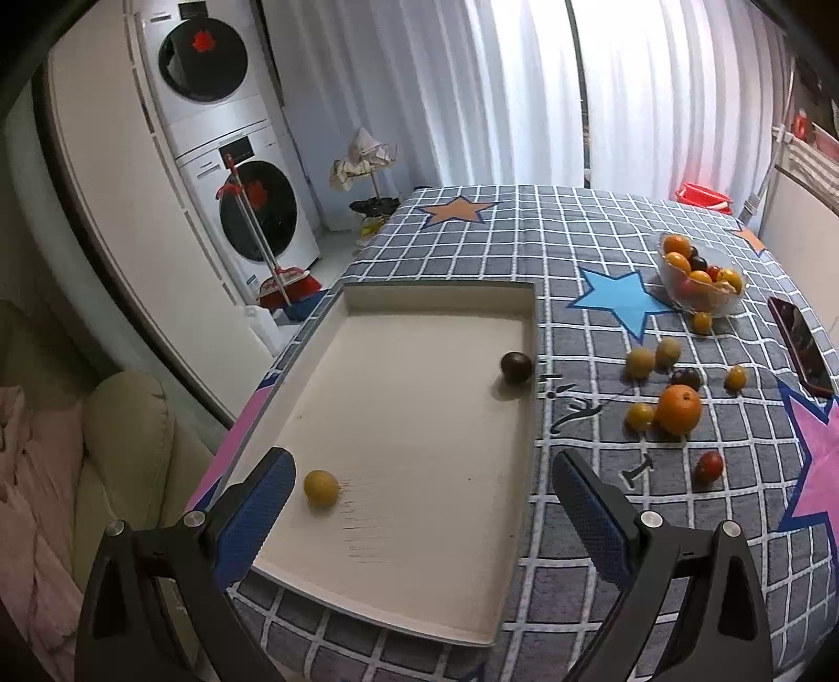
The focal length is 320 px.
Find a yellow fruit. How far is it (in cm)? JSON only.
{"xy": [321, 487], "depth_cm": 19.7}
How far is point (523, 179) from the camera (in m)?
1.383
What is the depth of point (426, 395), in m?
0.263
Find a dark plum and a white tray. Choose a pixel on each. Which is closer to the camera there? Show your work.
Dark plum: at (516, 368), depth ≈ 23.7 cm
White tray: at (398, 299), depth ≈ 34.4 cm
Depths: 23.7 < 34.4
Closer to the camera: dark plum
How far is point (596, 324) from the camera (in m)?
0.283
